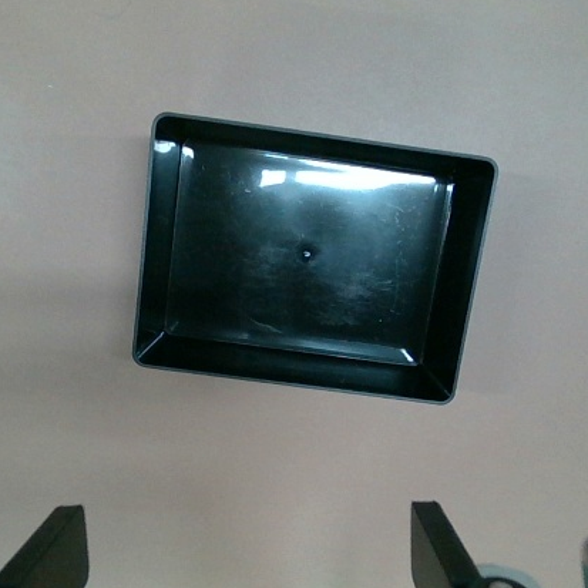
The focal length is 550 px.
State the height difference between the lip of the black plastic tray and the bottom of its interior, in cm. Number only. 9.3
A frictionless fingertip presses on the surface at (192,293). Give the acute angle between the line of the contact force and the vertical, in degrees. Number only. 1
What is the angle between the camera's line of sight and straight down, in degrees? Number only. 9
